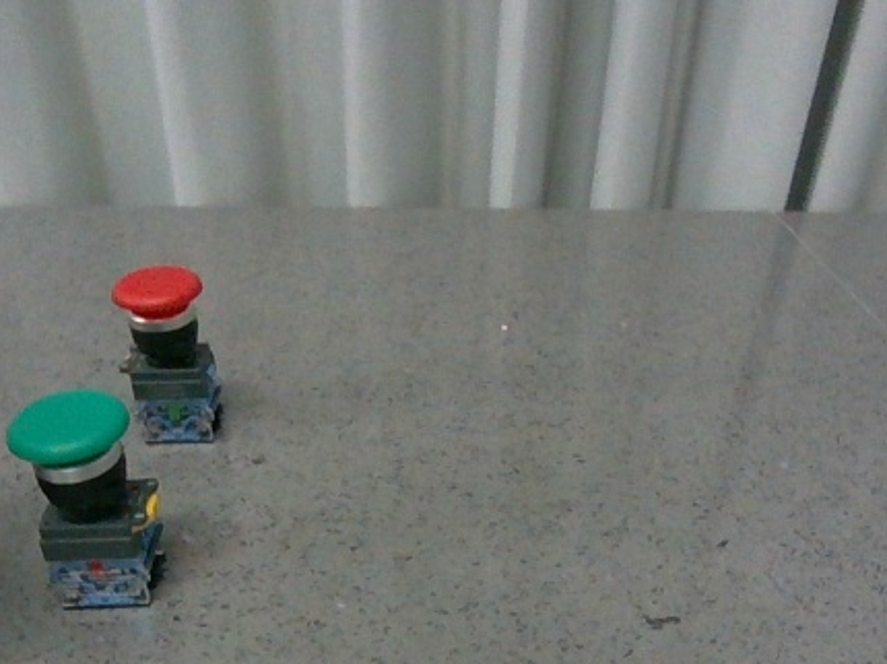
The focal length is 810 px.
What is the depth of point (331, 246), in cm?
59.1
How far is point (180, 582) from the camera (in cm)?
30.8
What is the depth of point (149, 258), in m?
0.568
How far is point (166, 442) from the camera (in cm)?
38.2
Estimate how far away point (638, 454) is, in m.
0.382
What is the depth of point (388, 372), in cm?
44.5
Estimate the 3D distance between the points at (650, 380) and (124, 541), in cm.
28.5
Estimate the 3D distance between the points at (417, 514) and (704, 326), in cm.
24.9
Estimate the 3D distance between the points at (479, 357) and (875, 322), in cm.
25.3
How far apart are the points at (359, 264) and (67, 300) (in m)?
0.192
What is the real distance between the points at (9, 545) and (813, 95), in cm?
62.7
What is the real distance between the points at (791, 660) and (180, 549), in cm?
23.1
